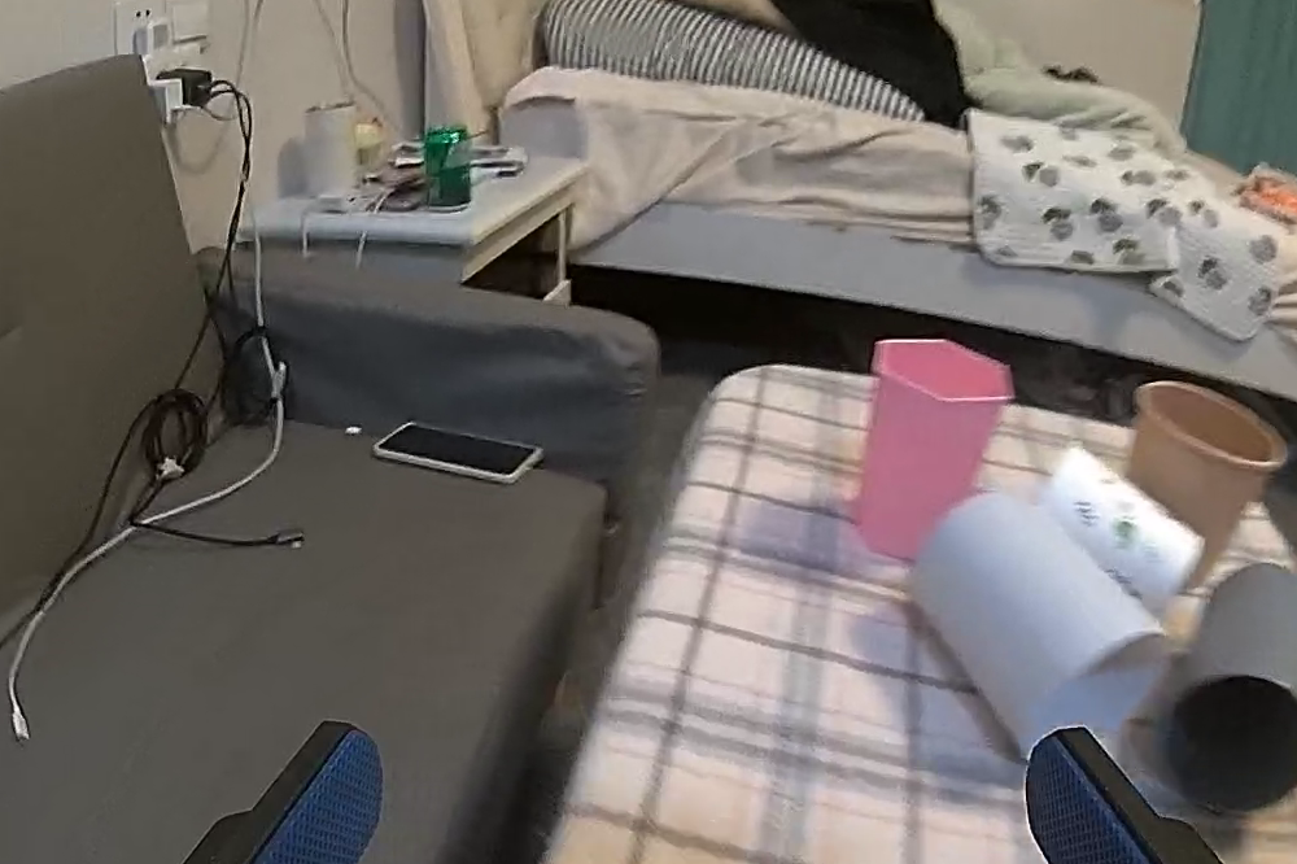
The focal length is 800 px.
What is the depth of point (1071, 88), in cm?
152.6
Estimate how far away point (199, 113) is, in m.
0.812
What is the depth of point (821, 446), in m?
0.474
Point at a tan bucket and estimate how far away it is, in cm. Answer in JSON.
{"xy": [1201, 458], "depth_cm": 34.6}
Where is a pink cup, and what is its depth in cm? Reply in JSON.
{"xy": [942, 400], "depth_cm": 33.5}
